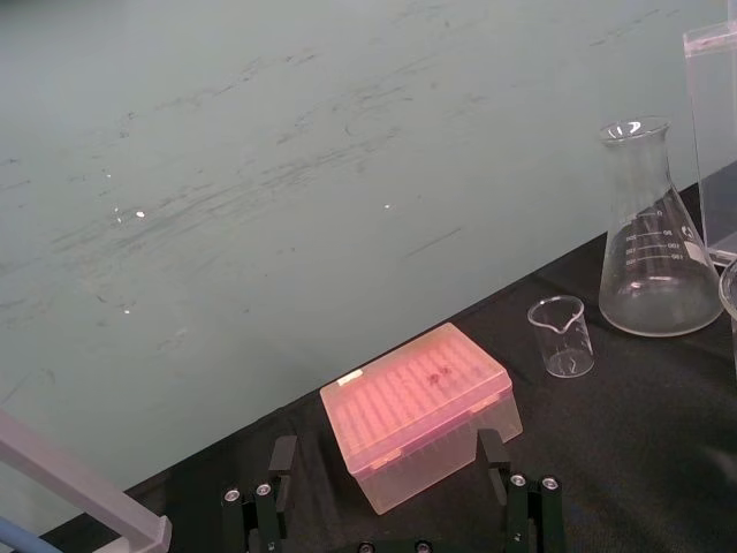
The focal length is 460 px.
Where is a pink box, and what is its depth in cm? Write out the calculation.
Location: (417, 408)
Edges: (342, 455), (506, 370)
Size in the image = √((506 − 342)² + (455 − 370)²) = 185 px
Actual size ≈ 11.3 cm
Depth = focal length × actual size / size in the image = 460 × 11.3 / 185 = 28.1 cm
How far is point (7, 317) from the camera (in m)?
0.551
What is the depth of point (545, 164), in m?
0.722
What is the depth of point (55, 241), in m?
0.543
